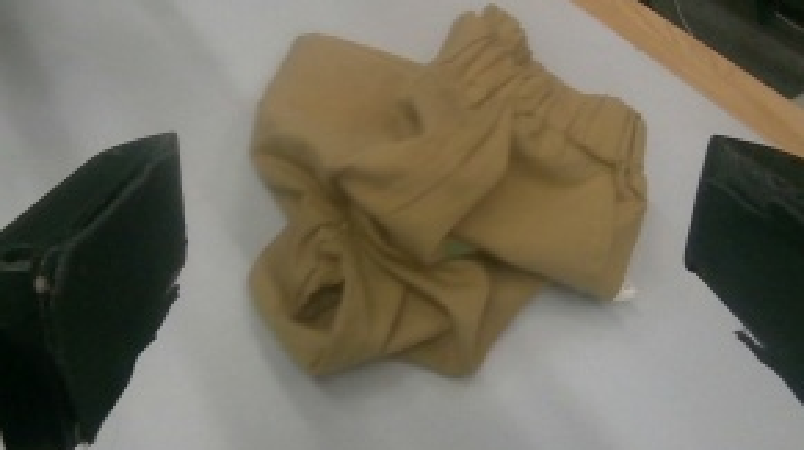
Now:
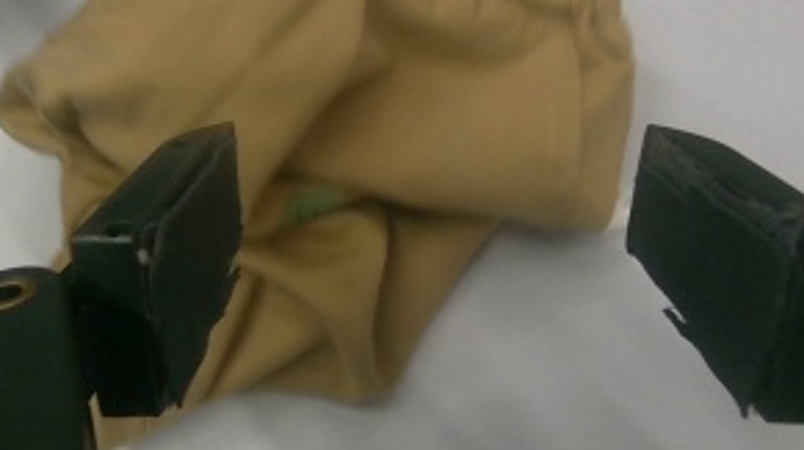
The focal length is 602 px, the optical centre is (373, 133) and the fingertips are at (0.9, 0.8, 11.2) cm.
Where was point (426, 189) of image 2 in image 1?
[519, 255]
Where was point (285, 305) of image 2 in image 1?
[423, 308]
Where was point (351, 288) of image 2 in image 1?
[470, 304]
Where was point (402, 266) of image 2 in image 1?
[494, 297]
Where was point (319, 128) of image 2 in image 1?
[472, 210]
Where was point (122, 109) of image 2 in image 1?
[381, 180]
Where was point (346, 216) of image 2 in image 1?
[466, 261]
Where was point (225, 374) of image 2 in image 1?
[390, 341]
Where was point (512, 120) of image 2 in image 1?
[572, 223]
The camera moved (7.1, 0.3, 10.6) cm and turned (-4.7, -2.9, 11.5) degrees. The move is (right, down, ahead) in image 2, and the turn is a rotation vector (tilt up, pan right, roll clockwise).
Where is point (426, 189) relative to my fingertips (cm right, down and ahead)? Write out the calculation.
Same point in image 1: (519, 255)
Lens distortion: small
Without the rotation = (519, 255) rotated by (4.7, 2.9, -11.5) degrees = (566, 171)
Disparity in x = 566 - 426 = 140 px
Pixels from centre = 566 - 373 = 193 px
Depth = (focal length * move right - pixels from centre * move ahead) / disparity = (602 * 7.1 - 193 * 10.6) / 140 = (4274.2 - 2045.8) / 140 = 2228.4 / 140 = 15.9 cm
Right of the camera = (x - centre x) * depth / focal length = (426 - 373) * 15.9 / 602 = 1.4 cm
Down from the camera = (y - centre y) * depth / focal length = (189 - 133) * 15.9 / 602 = 1.5 cm
Offset = (right, down, depth) - fingertips = (1.4, 1.5, 15.9) - (0.9, 0.8, 11.2) = (0.5, 0.7, 4.7) cm
Between the fingers? no
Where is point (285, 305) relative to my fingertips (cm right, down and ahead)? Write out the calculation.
Same point in image 1: (423, 308)
Lens distortion: small
Without the rotation = (423, 308) rotated by (4.7, 2.9, -11.5) degrees = (481, 241)
Disparity in x = 481 - 285 = 196 px
Pixels from centre = 481 - 373 = 108 px
Depth = (focal length * move right - pixels from centre * move ahead) / disparity = (602 * 7.1 - 108 * 10.6) / 196 = (4274.2 - 1144.8) / 196 = 3129.4 / 196 = 16.0 cm
Right of the camera = (x - centre x) * depth / focal length = (285 - 373) * 16.0 / 602 = -2.3 cm
Down from the camera = (y - centre y) * depth / focal length = (305 - 133) * 16.0 / 602 = 4.6 cm
Offset = (right, down, depth) - fingertips = (-2.3, 4.6, 16.0) - (0.9, 0.8, 11.2) = (-3.2, 3.8, 4.8) cm
Between the fingers? no
